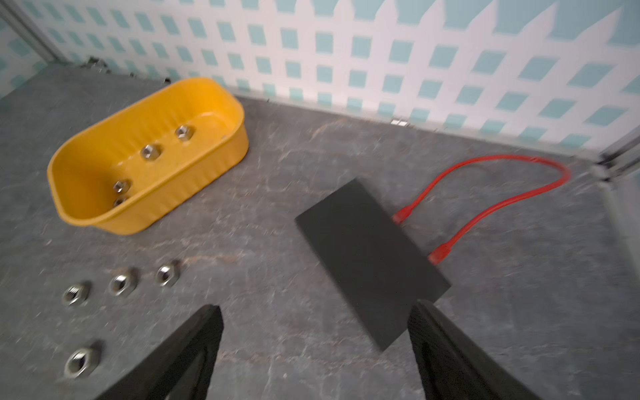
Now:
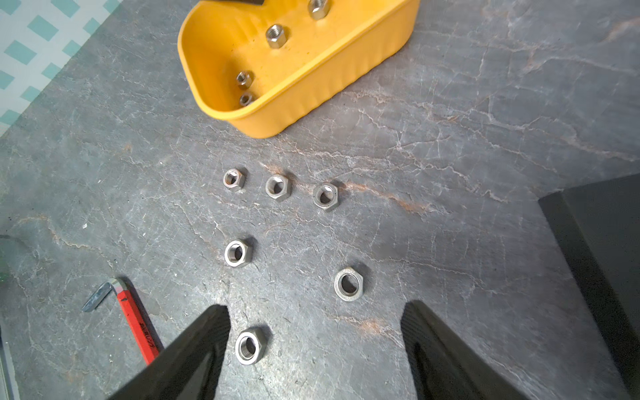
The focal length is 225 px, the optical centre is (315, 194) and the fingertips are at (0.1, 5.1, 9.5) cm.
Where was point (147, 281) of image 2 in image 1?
out of view
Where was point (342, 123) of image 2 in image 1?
[176, 216]
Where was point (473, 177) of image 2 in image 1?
[264, 225]
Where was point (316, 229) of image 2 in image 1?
[162, 304]
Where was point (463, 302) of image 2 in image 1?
[269, 306]
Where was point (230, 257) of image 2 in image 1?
[72, 370]
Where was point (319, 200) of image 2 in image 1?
[162, 280]
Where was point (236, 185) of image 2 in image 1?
[77, 299]
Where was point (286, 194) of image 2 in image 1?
[130, 287]
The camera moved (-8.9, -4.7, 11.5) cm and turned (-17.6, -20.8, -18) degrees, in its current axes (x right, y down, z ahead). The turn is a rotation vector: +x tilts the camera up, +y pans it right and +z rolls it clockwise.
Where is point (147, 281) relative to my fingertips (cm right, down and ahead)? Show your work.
Same point in image 1: out of view, so can't triangulate
Depth by eye ≈ 25.2 cm
Right of the camera ≈ -18.9 cm
Down from the camera ≈ 9.1 cm
From the fingertips = (right, down, depth) - fingertips = (-18.9, 9.1, 25.2) - (0.1, 5.1, 9.5) = (-19.0, 4.0, 15.7) cm
Between the fingers? no
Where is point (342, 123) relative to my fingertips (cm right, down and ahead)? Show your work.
Same point in image 1: (176, 216)
Lens distortion: small
Corrected for the turn = (176, 216) rotated by (17.6, 20.8, 18) degrees = (278, 120)
Disparity in x = 278 - 342 = -64 px
Pixels from centre = 278 - 315 = -37 px
Depth = (focal length × move right - pixels from centre × move ahead) / disparity = (225 × (-8.9) - (-37) × 11.5) / (-64) = (-2002.5 - (-425.5)) / (-64) = -1577 / (-64) = 24.6 cm
Right of the camera ≈ 3.0 cm
Down from the camera ≈ -7.3 cm
From the fingertips = (right, down, depth) - fingertips = (3.0, -7.3, 24.6) - (0.1, 5.1, 9.5) = (2.9, -12.4, 15.1) cm
Between the fingers? no
